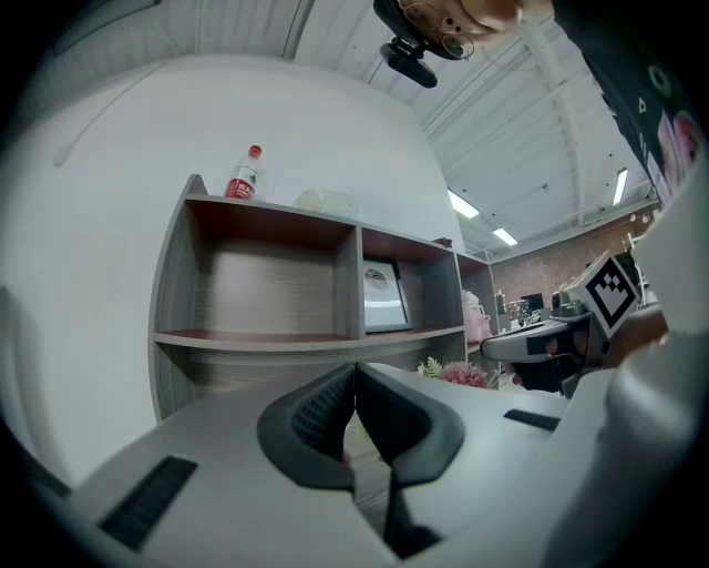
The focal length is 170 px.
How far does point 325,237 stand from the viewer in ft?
1.175

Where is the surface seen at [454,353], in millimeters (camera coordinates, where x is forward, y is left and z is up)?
(440, -294, -214)

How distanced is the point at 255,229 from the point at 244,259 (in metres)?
0.080

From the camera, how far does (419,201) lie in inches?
26.57

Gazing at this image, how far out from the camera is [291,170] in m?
0.431

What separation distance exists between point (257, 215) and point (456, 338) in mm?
589

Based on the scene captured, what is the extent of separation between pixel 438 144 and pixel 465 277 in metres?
1.617

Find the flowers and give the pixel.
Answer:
(458, 373)

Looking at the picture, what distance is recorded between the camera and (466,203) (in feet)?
6.878

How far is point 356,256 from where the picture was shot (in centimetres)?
32.0

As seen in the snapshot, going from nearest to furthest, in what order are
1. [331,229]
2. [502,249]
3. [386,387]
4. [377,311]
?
[386,387]
[331,229]
[377,311]
[502,249]

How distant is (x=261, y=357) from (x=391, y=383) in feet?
1.087

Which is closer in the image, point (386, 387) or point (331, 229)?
point (386, 387)

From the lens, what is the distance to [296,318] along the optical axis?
0.360 m

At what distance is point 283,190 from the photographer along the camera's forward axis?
1.331 feet

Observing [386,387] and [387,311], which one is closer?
[386,387]

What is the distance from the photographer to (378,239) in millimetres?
370

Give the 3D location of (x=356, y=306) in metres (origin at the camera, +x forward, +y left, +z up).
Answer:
(0.306, 0.001, -0.045)
